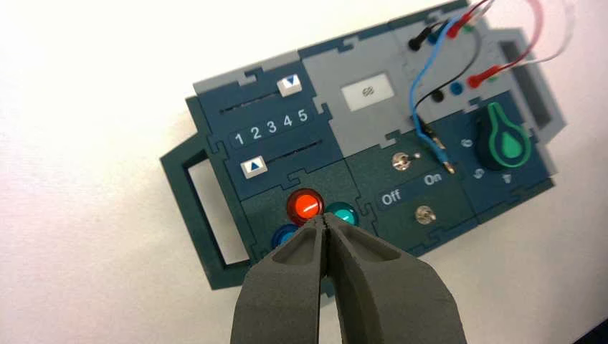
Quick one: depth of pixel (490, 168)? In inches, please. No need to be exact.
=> The camera is 12 in from pixel (490, 168).
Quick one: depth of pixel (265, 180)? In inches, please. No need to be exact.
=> The camera is 11 in from pixel (265, 180).
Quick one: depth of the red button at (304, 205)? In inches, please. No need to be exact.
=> The camera is 10 in from the red button at (304, 205).
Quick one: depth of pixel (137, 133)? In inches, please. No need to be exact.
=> The camera is 13 in from pixel (137, 133).
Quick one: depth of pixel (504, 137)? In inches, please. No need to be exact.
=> The camera is 11 in from pixel (504, 137).
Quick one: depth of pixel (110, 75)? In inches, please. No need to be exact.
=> The camera is 13 in from pixel (110, 75).
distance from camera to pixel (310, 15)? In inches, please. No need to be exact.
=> The depth is 15 in.
